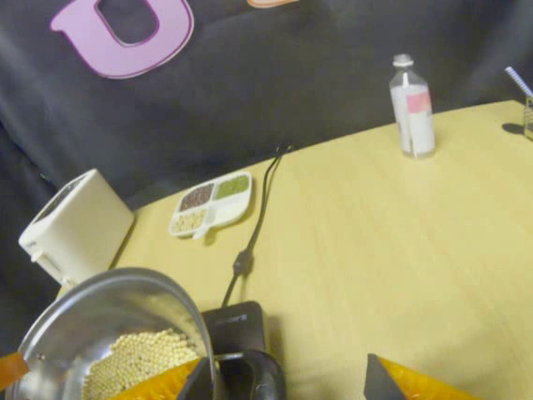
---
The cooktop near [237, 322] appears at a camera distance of 24.9 centimeters.
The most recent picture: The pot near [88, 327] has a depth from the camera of 26.8 centimeters.
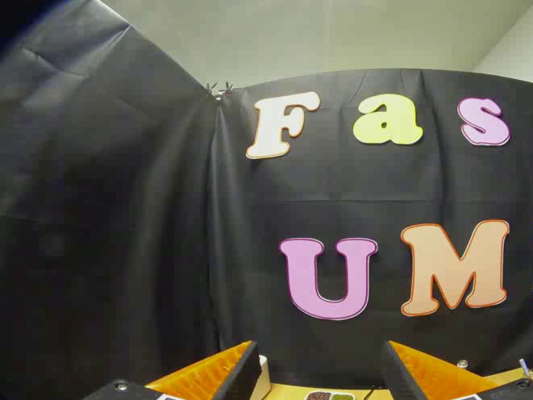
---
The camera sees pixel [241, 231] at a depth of 92.3 centimeters.
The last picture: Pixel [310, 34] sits 130.5 centimeters from the camera.
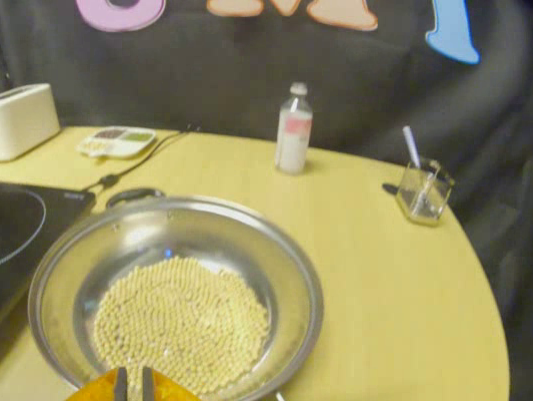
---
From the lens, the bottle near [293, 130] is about 60.8 centimeters away.
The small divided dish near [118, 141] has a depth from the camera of 66.5 centimeters.
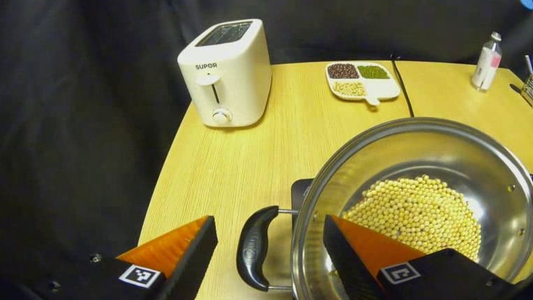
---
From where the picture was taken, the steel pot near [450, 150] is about 17.6 centimeters away.
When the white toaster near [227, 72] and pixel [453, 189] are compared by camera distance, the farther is the white toaster near [227, 72].
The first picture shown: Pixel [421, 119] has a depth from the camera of 42.0 centimeters.
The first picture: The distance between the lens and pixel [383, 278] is 29.5 centimeters.
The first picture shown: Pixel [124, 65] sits 51.2 centimeters from the camera.
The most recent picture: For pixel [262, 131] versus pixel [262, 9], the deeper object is pixel [262, 9].
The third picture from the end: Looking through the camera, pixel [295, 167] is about 92.8 centimeters away.
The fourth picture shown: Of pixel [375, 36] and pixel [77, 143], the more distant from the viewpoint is pixel [375, 36].
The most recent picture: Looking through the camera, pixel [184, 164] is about 35.6 centimeters away.
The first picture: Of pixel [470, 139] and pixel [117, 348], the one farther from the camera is pixel [470, 139].
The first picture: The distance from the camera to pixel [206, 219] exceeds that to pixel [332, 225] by 9.1 centimeters.
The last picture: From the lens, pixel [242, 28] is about 36.7 centimeters away.
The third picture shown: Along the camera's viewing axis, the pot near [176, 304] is 31.9 centimeters out.
